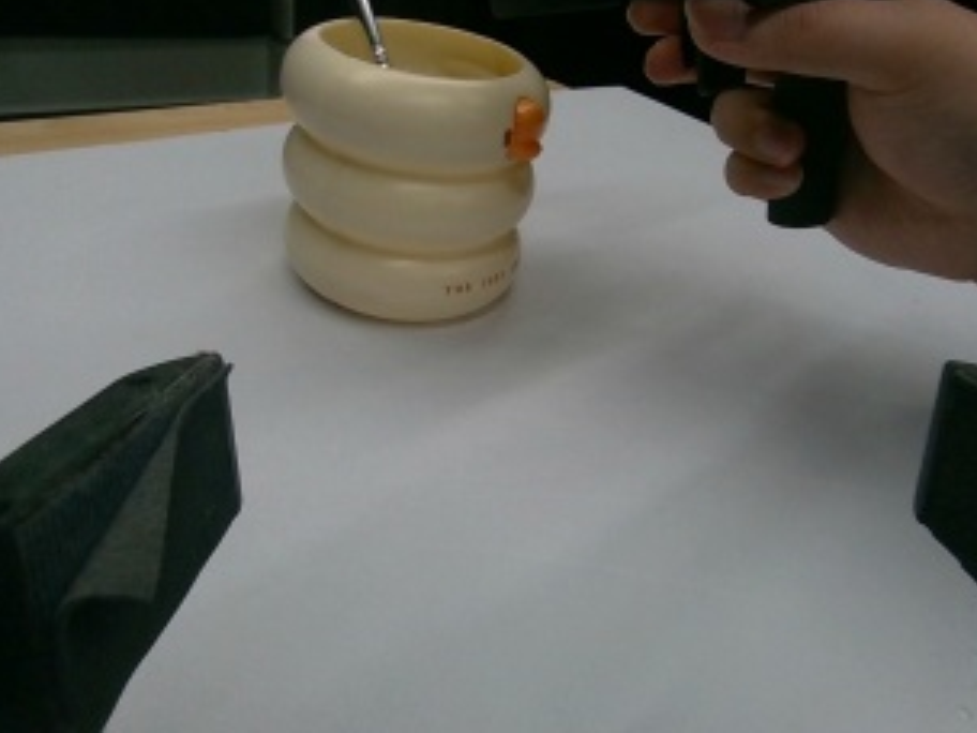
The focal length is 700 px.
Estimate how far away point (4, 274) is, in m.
0.273
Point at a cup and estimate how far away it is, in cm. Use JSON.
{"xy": [412, 146], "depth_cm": 23.9}
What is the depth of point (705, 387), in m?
0.293
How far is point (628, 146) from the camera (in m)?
0.529
